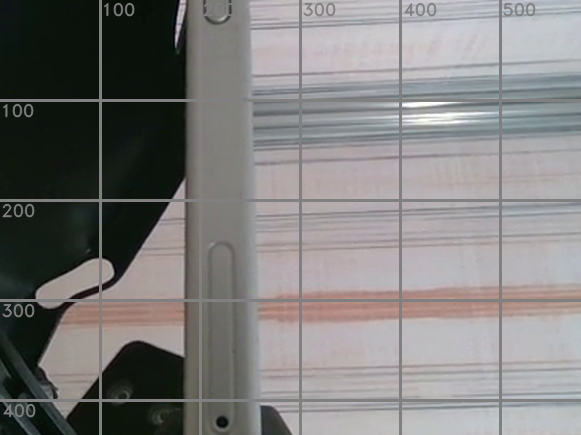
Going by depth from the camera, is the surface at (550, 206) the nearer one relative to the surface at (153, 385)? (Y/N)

N

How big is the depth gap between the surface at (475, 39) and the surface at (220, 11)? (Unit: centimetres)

about 64.5cm

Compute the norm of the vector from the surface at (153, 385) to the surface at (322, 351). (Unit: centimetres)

about 54.7cm

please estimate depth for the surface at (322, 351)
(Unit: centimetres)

about 72.3cm

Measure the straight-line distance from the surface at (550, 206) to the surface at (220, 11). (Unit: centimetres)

about 79.9cm

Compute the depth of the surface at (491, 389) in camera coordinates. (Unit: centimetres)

about 72.1cm

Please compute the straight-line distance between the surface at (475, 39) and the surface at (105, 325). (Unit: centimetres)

about 54.5cm

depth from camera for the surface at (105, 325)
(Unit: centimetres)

about 71.7cm

